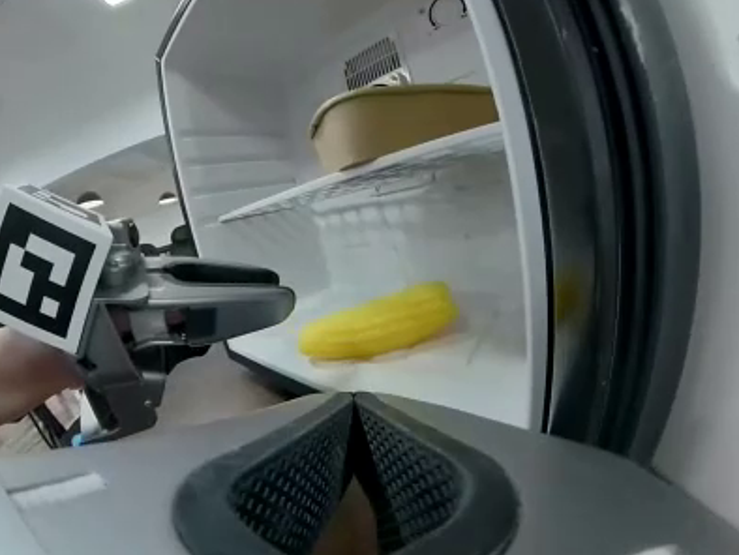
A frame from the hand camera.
[request] How wide is the corn, for grasping purposes? Answer in m.
[reply] 0.053 metres
[request] The corn, length end to end? Answer in m.
[reply] 0.153 metres
